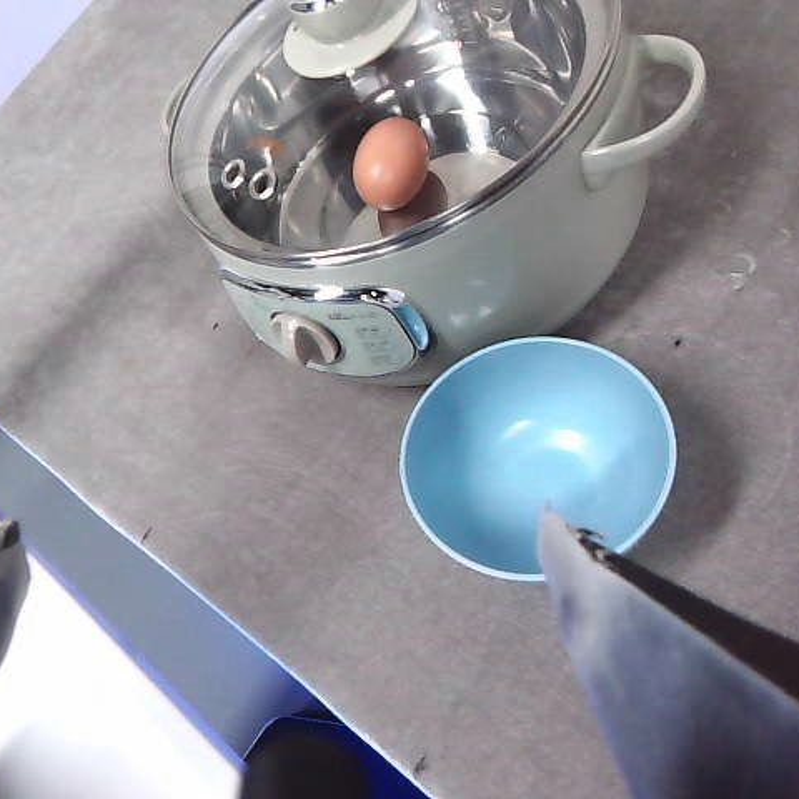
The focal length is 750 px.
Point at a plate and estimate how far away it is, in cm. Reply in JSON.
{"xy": [540, 455], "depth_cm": 38.9}
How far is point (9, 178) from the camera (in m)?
0.772
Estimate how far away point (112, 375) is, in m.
0.569
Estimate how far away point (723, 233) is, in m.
0.411
